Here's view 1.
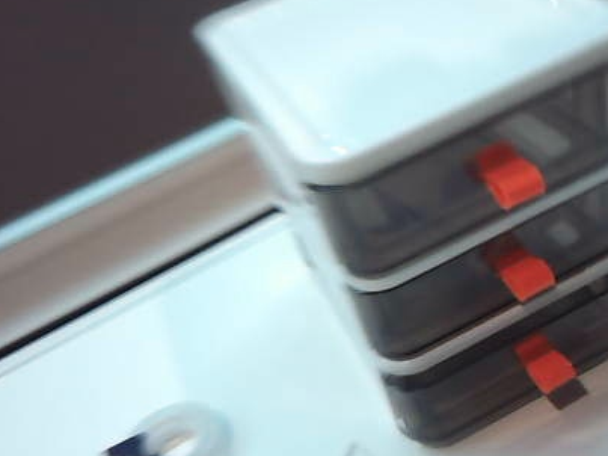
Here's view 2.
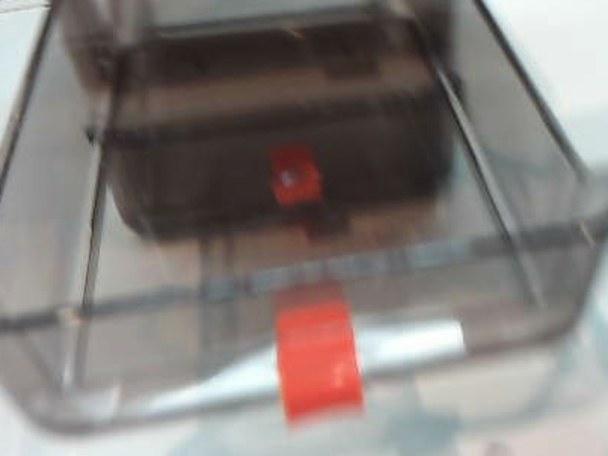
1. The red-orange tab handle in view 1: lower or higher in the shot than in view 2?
higher
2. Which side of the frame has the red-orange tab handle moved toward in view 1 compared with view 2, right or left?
right
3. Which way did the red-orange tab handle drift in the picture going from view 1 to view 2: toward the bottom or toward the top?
toward the bottom
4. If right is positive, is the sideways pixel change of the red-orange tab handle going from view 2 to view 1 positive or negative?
positive
